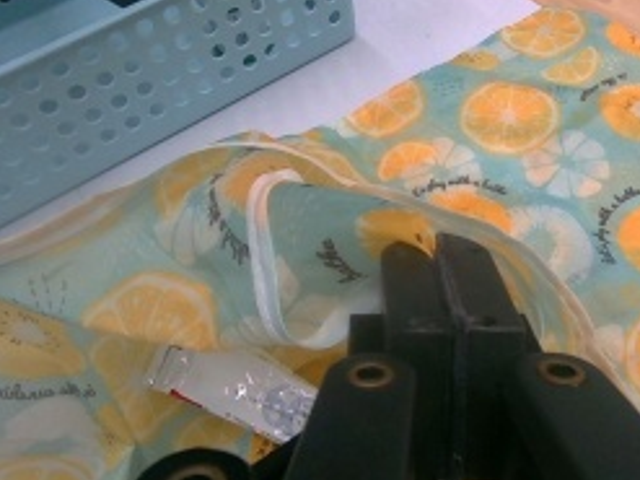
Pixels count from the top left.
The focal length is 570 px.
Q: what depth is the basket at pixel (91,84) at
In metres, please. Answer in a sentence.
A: Along the camera's viewing axis, the basket at pixel (91,84) is 0.293 metres out.
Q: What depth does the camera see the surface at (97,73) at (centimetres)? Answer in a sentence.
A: The surface at (97,73) lies at roughly 29.0 centimetres from the camera.
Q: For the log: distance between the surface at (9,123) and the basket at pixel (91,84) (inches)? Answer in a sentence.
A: A string stretched from the surface at (9,123) to the basket at pixel (91,84) would measure 1.7 inches.
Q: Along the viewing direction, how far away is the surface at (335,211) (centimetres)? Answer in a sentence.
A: Measured from the camera, the surface at (335,211) is 12.6 centimetres away.
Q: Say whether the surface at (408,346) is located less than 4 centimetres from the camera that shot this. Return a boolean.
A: false
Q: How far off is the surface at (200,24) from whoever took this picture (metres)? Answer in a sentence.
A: The surface at (200,24) lies at roughly 0.299 metres from the camera.
